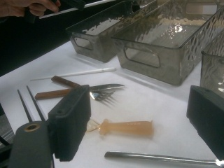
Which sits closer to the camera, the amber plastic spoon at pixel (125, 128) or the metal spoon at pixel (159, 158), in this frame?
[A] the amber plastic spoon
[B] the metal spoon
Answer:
B
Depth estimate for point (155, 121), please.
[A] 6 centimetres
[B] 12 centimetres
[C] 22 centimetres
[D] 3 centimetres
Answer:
C
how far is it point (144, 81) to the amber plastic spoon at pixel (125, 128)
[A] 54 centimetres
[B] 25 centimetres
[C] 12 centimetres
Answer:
C
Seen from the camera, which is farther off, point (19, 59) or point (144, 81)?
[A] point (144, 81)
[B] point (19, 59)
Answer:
B
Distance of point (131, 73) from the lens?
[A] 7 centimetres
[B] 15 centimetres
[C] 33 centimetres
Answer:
C
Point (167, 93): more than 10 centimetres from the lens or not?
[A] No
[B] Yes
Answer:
B
